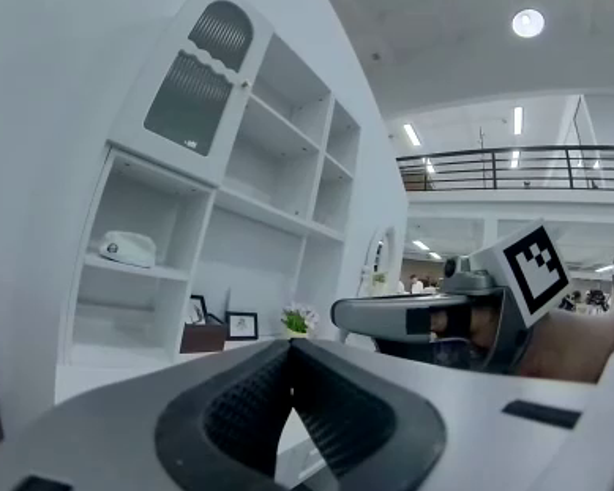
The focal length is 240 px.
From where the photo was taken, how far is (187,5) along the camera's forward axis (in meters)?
0.408

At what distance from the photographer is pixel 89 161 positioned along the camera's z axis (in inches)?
13.93

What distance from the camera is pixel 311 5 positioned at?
3.639 feet

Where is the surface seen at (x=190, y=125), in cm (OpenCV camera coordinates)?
(-28.9, -29.6, 50.2)

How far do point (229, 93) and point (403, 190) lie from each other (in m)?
2.295

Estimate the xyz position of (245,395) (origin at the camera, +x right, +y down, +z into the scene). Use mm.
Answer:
(-20, 53, 76)

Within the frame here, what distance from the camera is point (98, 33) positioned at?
347 millimetres

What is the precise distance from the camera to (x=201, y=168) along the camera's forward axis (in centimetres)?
54.1

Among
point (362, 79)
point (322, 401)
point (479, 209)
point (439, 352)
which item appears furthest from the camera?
point (479, 209)

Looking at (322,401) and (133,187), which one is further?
(133,187)

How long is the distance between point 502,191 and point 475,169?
81.1cm

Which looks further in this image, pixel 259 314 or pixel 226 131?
pixel 259 314

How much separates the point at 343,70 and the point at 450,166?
12.808 ft

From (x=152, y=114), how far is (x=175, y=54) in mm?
182

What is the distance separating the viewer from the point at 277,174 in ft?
3.408

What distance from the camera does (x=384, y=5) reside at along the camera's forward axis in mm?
3074

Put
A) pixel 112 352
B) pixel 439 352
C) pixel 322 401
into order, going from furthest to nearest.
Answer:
pixel 112 352 → pixel 439 352 → pixel 322 401

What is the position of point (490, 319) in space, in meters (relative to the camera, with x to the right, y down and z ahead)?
(0.139, 0.059, 0.158)

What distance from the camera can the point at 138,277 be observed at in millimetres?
655

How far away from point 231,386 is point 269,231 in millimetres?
1028

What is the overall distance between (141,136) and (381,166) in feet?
6.329

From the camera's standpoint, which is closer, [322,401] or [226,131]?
[322,401]

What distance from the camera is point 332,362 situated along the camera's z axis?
0.091m
